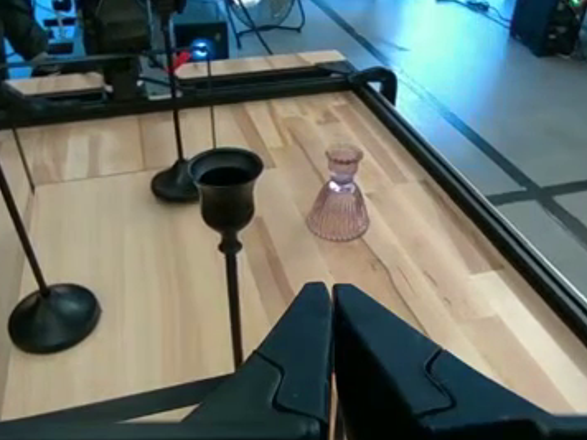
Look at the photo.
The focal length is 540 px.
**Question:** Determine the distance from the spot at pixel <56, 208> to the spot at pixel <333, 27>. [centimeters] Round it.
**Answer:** 390 cm.

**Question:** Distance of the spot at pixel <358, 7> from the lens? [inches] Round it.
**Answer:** 179 in.

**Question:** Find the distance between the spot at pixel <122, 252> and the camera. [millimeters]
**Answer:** 500 mm.

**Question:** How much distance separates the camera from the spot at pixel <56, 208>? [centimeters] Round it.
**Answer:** 55 cm.

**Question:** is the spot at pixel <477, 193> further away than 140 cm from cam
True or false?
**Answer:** False.

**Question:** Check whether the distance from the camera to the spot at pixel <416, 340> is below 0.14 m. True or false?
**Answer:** True.

